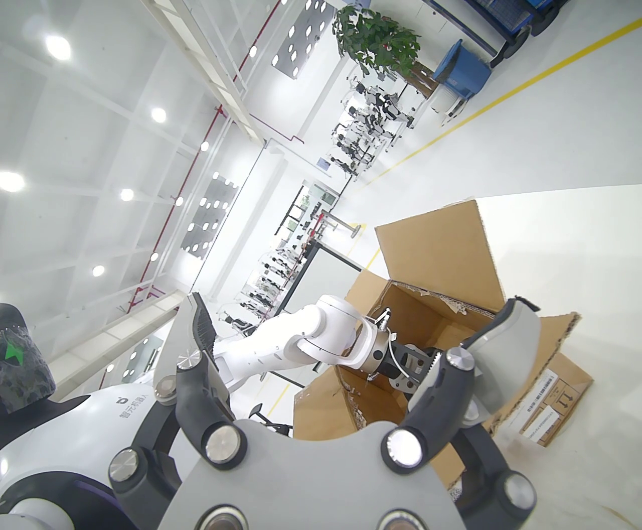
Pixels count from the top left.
Input: how far away is the point at (x=232, y=308) from the point at (x=99, y=59)
(in meters) Digits only.
Output: 3.98
Input: Need to know the nearer one: the point at (x=320, y=279) or the point at (x=197, y=208).
Output: point at (x=320, y=279)
Input: Estimate the camera's range to the point at (x=99, y=59). (in meters) Digits only.
Output: 2.12
Input: is the camera less than 1.4 m away from the point at (x=443, y=195)
Answer yes or no.
Output: no
